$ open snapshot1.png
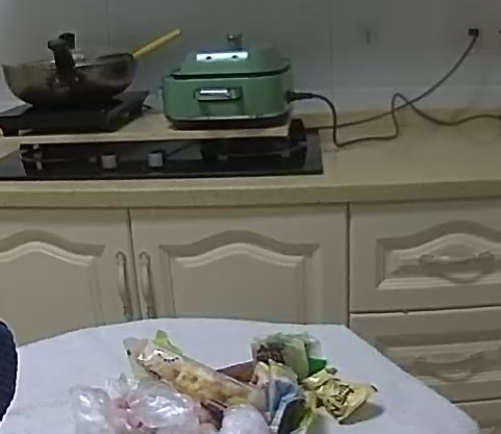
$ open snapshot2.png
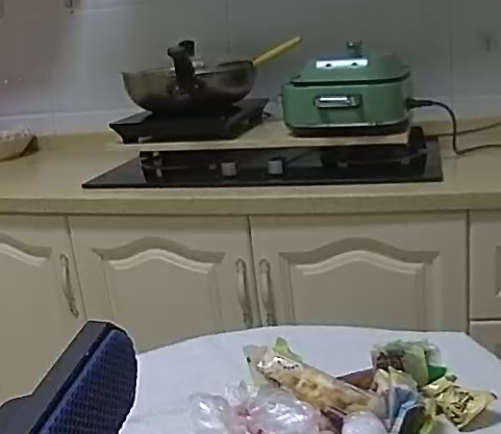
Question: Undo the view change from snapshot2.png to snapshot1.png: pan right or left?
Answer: Left.

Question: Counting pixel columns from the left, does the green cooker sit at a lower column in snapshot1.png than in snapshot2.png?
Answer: Yes.

